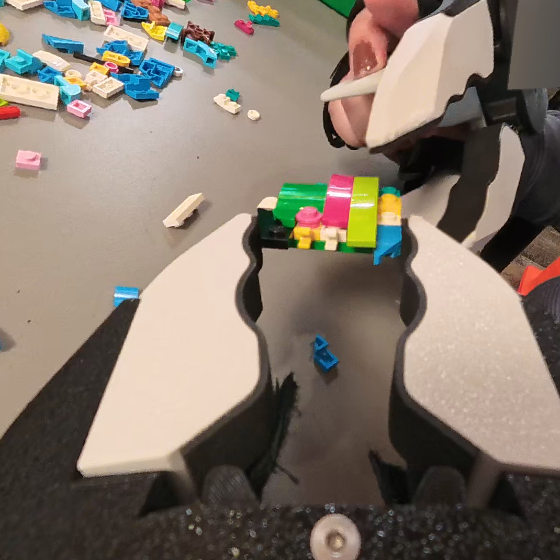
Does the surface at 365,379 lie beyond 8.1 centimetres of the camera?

yes

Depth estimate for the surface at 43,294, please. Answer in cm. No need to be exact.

16 centimetres

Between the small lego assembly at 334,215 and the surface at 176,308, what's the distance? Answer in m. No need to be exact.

0.05 metres

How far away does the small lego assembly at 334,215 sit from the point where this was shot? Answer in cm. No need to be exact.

12 centimetres

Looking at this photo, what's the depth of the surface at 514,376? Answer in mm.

72 millimetres

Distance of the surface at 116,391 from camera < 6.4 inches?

yes

